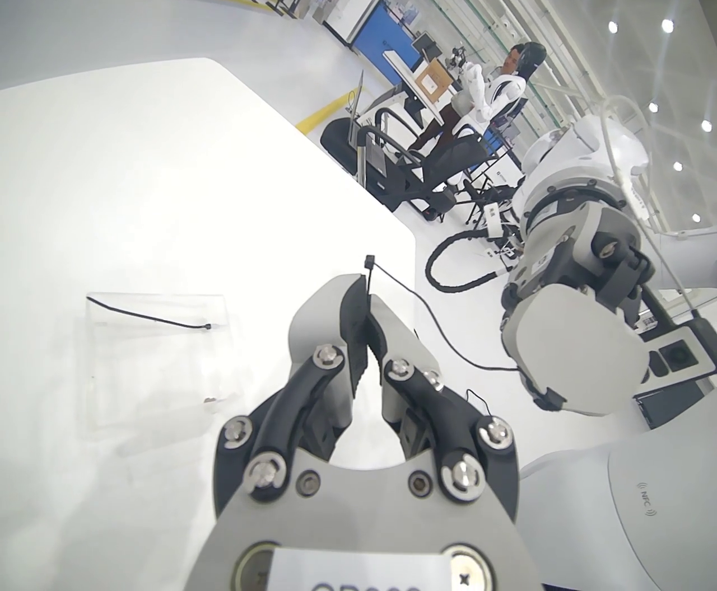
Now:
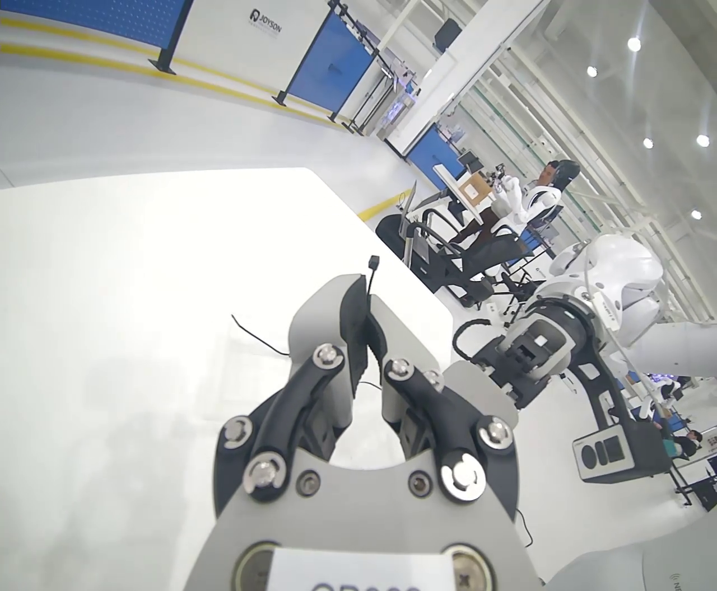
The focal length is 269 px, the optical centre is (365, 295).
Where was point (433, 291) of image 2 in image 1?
[393, 209]
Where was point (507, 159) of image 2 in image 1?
[467, 43]
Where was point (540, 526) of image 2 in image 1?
[501, 408]
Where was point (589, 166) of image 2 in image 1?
[553, 52]
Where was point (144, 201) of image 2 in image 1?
out of view
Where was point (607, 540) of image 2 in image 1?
[558, 412]
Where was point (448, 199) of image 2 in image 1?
[404, 95]
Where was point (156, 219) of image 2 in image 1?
out of view
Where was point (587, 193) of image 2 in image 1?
[550, 85]
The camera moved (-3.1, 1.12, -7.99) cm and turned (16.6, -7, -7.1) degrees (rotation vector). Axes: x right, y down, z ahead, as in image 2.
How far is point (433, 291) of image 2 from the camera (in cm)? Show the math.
In image 1: (393, 209)
Lens distortion: small
With the camera's turn undone = (393, 209) rotated by (-16.6, 7, 7.1) degrees = (430, 295)
Shift in y = 295 − 291 = 4 px, too small to triangulate
Estimated depth ≈ 135.2 cm
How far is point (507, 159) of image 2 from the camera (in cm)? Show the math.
In image 1: (467, 43)
Lens distortion: too large to triangulate
Estimated depth ≈ 526.6 cm
